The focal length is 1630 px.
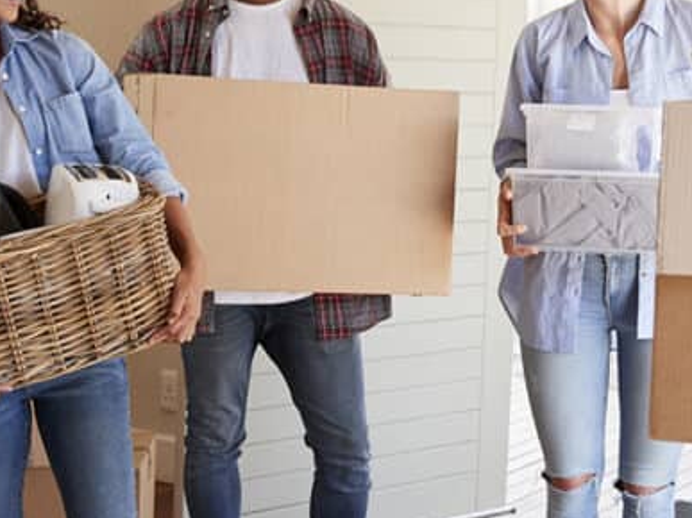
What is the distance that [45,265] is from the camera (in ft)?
7.13

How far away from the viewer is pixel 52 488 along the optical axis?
3320mm

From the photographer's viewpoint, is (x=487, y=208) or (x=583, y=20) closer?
(x=583, y=20)

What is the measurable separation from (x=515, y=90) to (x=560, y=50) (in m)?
0.11

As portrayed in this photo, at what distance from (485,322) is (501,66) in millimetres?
659

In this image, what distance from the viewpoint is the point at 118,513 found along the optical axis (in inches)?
95.1

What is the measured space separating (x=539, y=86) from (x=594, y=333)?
451 mm

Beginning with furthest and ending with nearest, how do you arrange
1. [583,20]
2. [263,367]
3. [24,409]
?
[263,367] > [583,20] > [24,409]

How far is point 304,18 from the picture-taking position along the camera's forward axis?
3042mm

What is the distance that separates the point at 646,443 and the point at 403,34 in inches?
61.4

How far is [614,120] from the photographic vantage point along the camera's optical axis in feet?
8.46

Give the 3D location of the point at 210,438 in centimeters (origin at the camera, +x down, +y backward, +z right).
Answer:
(34, -310, -25)

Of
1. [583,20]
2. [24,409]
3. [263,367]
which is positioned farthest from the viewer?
[263,367]

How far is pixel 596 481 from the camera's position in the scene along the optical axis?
9.48 feet

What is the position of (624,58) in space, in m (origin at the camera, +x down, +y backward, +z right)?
(-0.35, -2.80, 0.48)

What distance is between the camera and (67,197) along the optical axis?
223 centimetres

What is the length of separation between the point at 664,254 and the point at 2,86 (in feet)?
3.71

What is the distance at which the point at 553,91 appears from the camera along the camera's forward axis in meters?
2.81

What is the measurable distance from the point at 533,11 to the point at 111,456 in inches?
200

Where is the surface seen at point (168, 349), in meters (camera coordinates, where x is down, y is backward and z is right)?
(0.25, -4.51, -0.48)

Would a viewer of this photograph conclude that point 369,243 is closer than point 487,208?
Yes

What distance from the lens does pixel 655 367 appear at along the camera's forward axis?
5.43ft

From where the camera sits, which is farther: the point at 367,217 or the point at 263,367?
the point at 263,367
